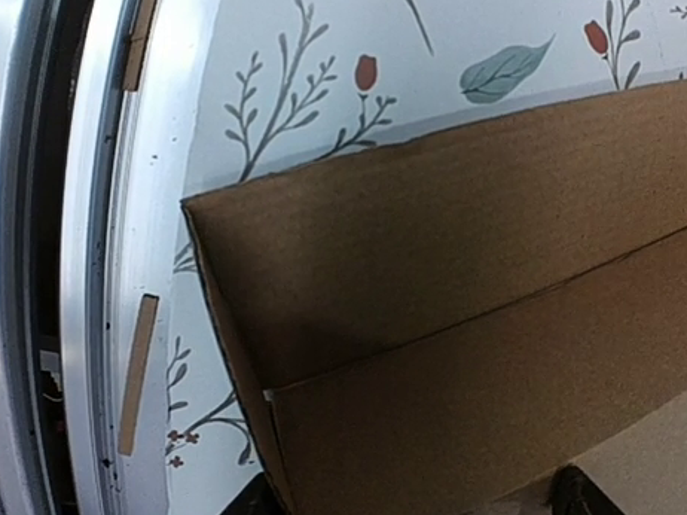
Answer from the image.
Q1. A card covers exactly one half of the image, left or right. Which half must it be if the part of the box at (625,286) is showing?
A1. left

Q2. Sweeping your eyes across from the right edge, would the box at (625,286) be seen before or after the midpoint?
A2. before

